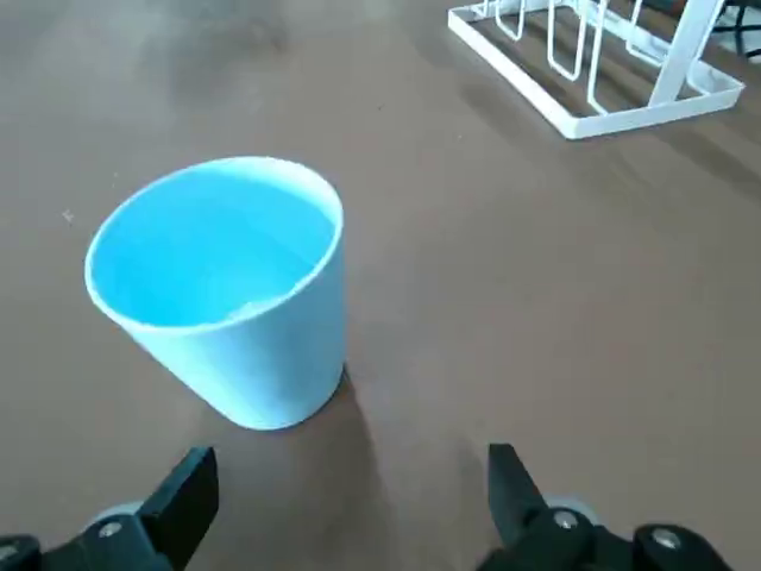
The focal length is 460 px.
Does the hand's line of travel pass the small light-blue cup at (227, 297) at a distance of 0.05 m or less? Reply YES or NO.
NO
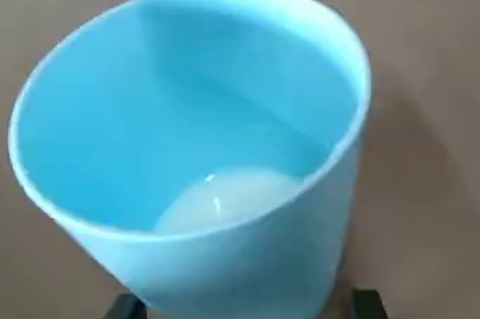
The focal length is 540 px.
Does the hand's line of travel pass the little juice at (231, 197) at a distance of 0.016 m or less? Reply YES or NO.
NO
